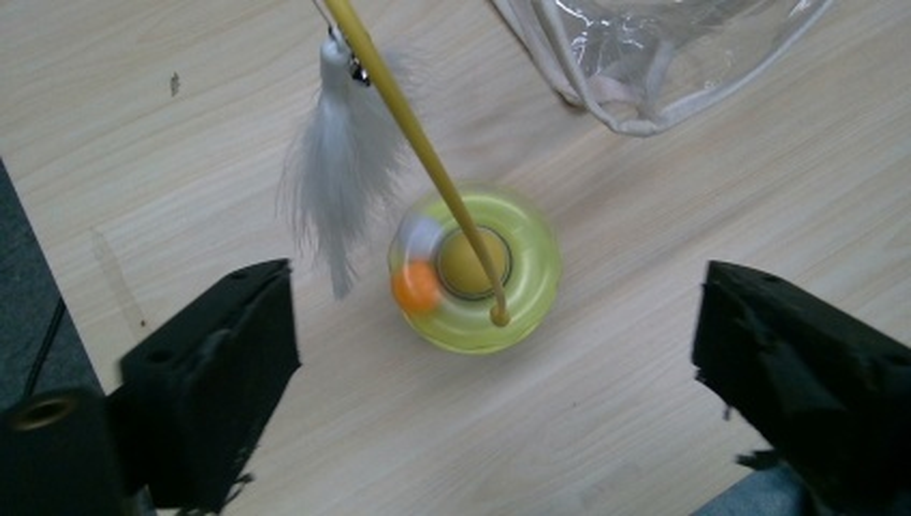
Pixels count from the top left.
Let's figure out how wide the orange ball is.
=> 23 mm.
